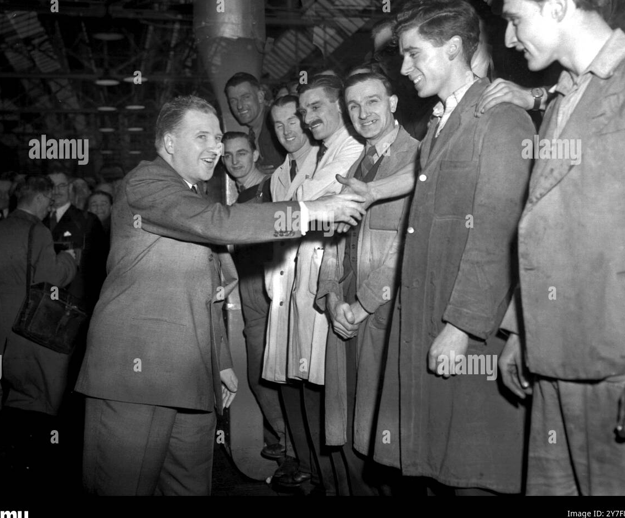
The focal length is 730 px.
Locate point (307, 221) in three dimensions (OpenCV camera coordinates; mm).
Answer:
(-17, -131, 2590)

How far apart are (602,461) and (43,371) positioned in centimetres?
316

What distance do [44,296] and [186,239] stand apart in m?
1.33

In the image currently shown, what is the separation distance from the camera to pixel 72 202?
5606mm

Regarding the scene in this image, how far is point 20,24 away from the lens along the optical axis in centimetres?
1206

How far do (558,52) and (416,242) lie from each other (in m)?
0.72

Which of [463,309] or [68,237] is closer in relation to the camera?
[463,309]

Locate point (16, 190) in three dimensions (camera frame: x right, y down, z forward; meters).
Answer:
(-1.67, -0.39, 4.11)

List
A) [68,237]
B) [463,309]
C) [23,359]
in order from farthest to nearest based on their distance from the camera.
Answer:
[68,237]
[23,359]
[463,309]

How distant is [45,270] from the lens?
13.1ft

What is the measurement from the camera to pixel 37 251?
4.00 meters

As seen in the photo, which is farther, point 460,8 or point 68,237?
point 68,237

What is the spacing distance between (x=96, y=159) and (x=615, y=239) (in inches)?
781

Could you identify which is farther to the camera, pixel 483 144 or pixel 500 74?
pixel 500 74

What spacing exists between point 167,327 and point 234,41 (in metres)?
2.13

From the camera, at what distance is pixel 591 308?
5.84ft

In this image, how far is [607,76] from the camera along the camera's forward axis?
1753mm

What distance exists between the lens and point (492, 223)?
2.09 metres

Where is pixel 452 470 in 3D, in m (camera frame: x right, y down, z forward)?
(0.41, 0.62, 2.17)

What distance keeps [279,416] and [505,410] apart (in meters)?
2.07

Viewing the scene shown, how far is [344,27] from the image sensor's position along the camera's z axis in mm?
5457

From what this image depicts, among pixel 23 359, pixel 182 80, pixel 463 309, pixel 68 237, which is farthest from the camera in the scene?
pixel 182 80

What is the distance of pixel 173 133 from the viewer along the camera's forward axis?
275cm
